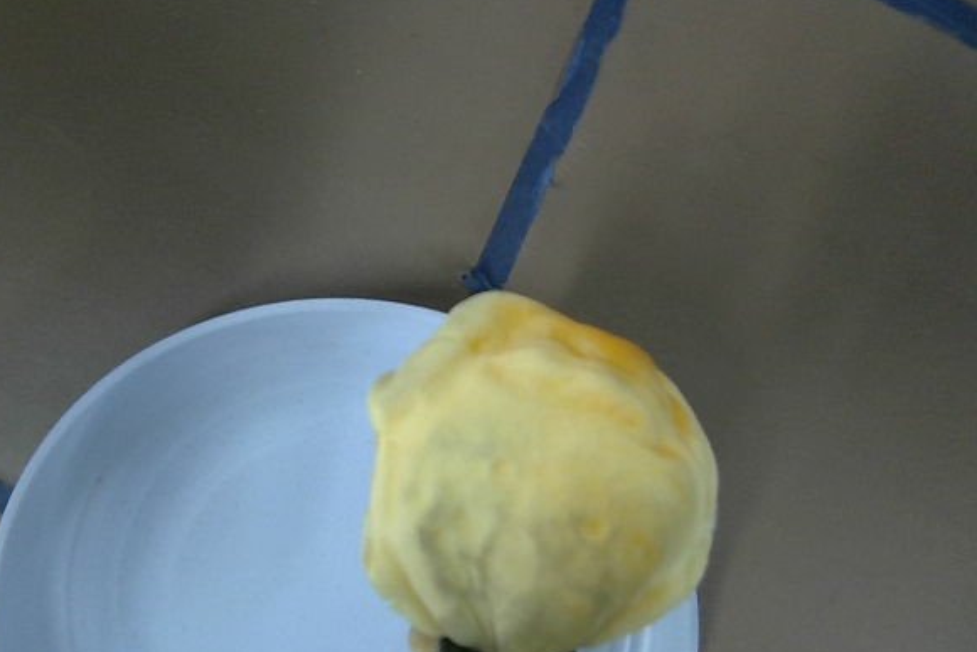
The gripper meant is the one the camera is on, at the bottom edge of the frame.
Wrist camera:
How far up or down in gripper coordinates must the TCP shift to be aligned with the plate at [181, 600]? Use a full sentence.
The gripper's vertical error to the plate at [181, 600], expressed in its own frame, is 2.7cm down.

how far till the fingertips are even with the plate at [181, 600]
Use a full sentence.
Moving straight along its axis, the tool tip reaches the level of the plate after 8.6cm.

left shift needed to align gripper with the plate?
yes

